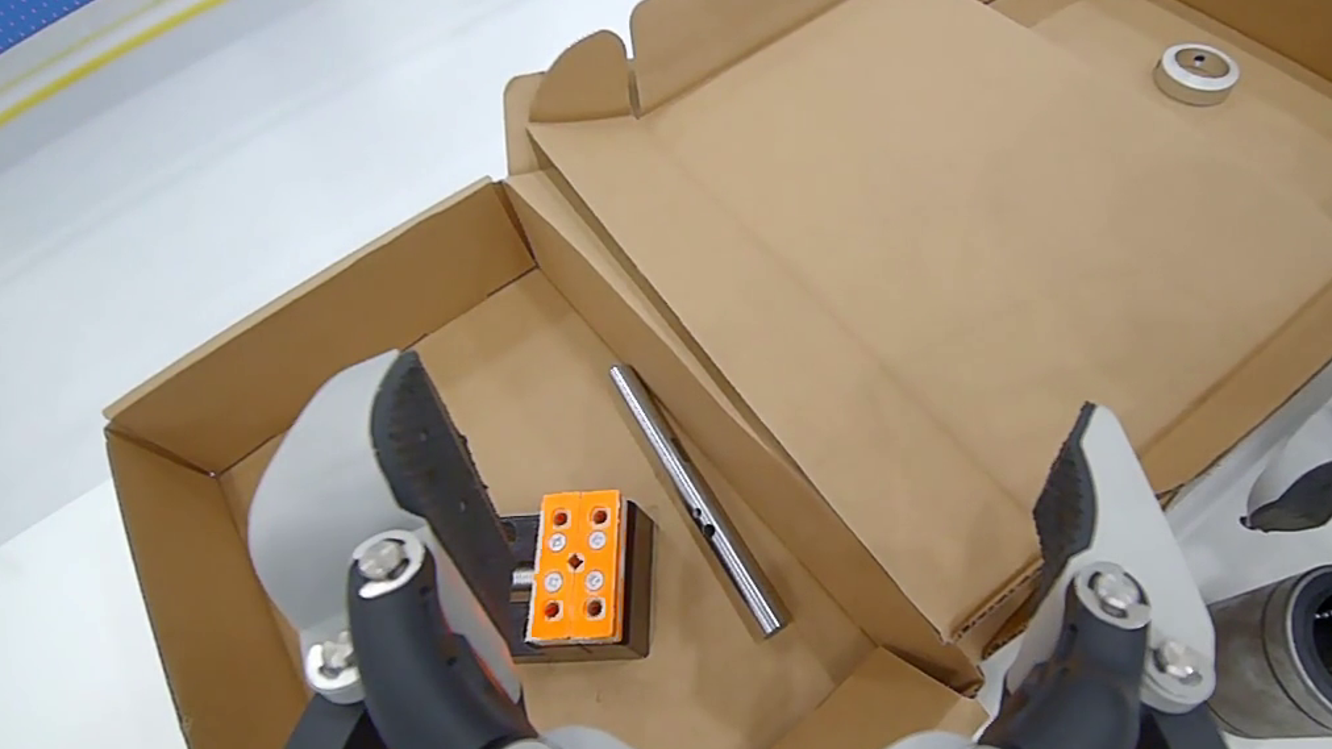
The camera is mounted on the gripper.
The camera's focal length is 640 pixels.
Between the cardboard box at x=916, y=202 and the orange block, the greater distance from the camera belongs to the cardboard box.
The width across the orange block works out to 3.4 cm.
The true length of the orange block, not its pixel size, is 5.5 cm.
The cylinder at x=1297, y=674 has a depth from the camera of 18.2 cm.
